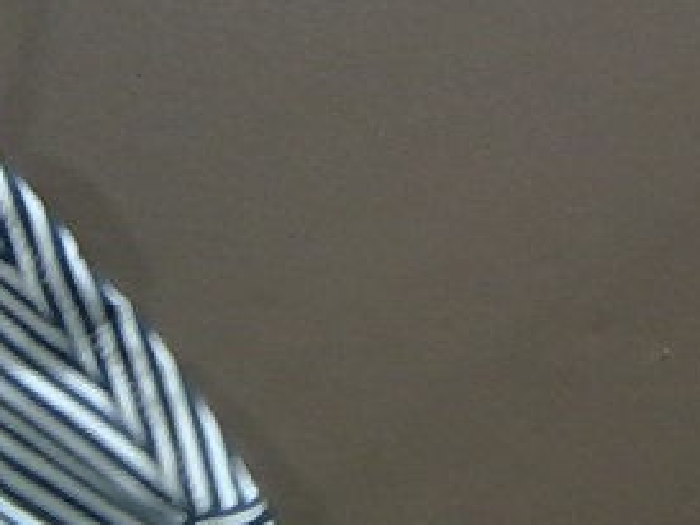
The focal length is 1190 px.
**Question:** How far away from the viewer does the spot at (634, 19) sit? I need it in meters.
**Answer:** 0.300 meters

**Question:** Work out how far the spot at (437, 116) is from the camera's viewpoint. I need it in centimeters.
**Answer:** 30.7 centimeters

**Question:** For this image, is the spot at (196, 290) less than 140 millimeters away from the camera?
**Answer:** no

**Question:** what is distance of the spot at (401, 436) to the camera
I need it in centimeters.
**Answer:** 30.7 centimeters

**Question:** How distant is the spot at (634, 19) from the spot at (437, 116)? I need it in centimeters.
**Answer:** 5.8 centimeters

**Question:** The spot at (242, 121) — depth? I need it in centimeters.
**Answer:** 31.4 centimeters

